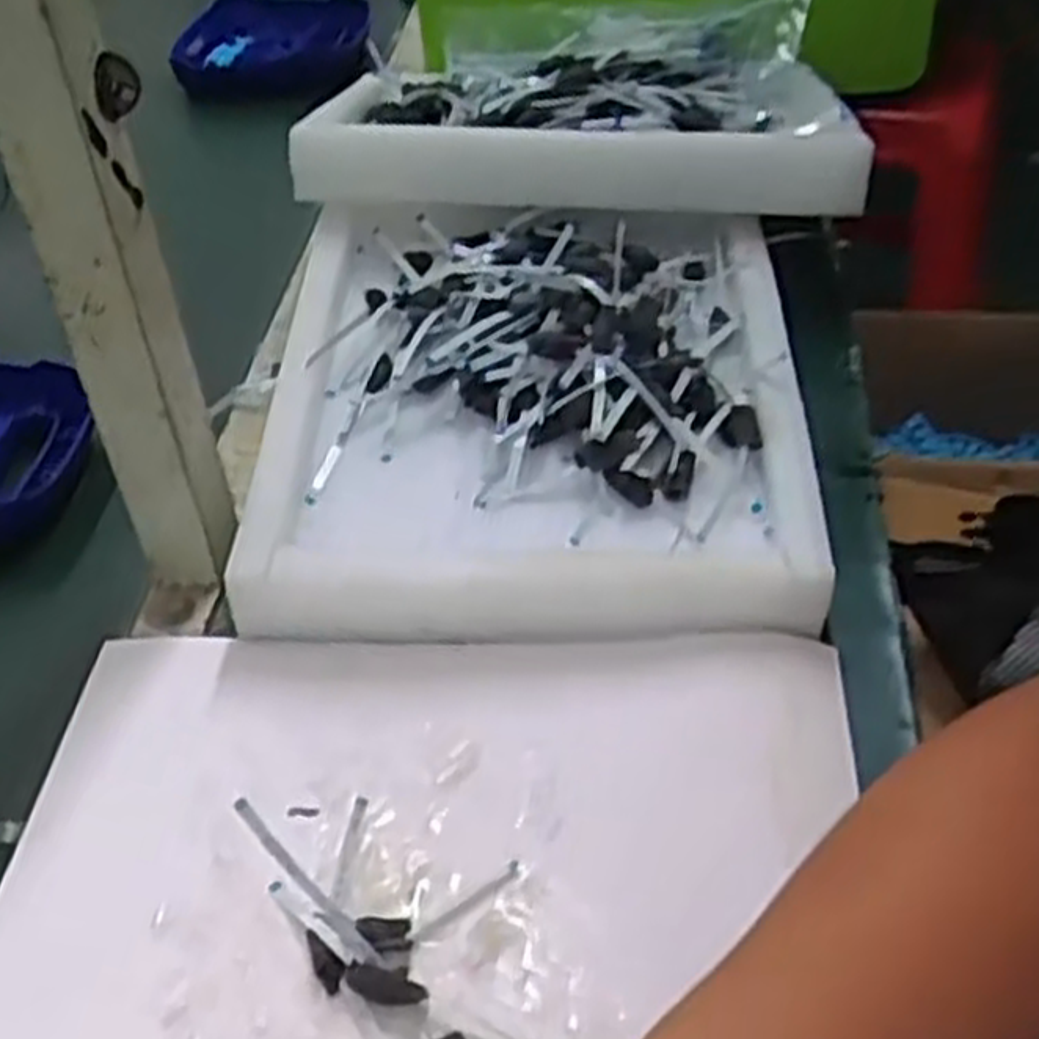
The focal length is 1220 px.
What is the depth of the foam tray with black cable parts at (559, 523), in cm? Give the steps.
Endpoints: (230, 550), (832, 550)
Actual size ≈ 34.0 cm
Size in the image = 832 - 230 = 602 px
Depth = focal length · actual size / size in the image = 1220 · 34.0 / 602 = 68.9 cm
